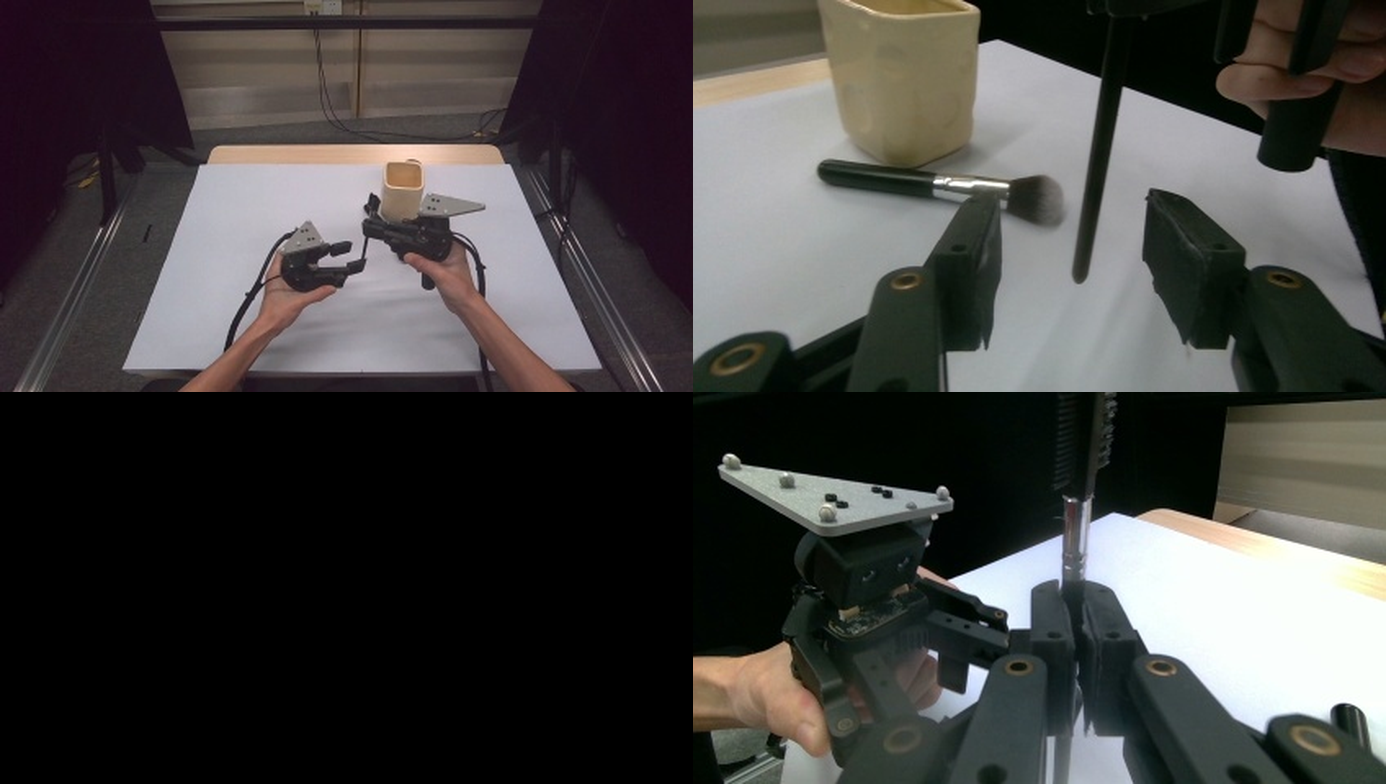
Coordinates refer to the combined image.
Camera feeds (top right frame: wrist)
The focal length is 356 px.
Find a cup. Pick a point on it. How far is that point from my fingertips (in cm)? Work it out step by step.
Where the fingertips would meet: pixel (1069, 220), depth: about 11.4 cm
Cup: pixel (901, 73), depth: about 21.4 cm
Ahead = object depth - fingertip depth = 21.4 - 11.4 = 10.0 cm
Right of the fingertips: about -9.4 cm
Down from the fingertips: about -8.2 cm
Total distance = sqrt(ahead^2 + right^2 + down^2) = sqrt(10.0^2 + (-9.4)^2 + (-8.2)^2) = 16.0 cm
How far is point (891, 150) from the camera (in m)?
0.249
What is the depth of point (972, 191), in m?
0.239
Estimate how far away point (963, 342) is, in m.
0.076
